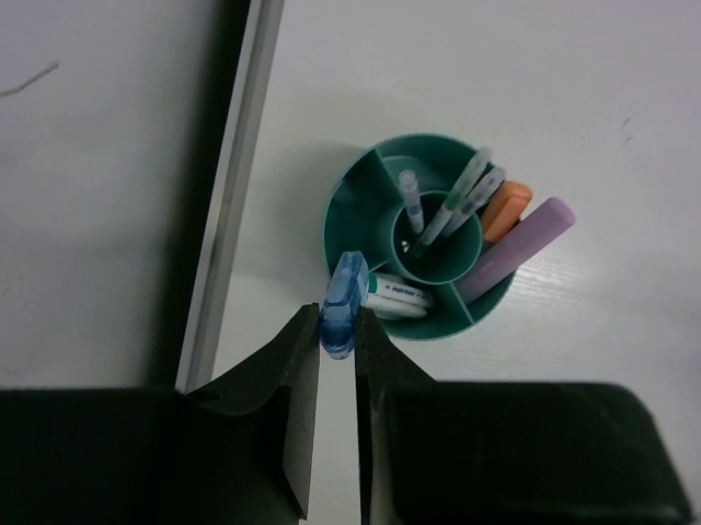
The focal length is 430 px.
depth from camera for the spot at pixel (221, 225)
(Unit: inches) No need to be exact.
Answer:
Its depth is about 15 in.
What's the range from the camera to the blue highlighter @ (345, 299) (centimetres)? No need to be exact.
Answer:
It's about 15 cm away.
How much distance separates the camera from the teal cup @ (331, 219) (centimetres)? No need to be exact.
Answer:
Looks like 31 cm.
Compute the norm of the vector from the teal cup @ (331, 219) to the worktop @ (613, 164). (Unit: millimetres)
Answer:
Estimated: 306 mm.
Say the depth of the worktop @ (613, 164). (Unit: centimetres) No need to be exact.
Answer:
Estimated at 42 cm.
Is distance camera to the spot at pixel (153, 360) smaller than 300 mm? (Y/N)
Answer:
N
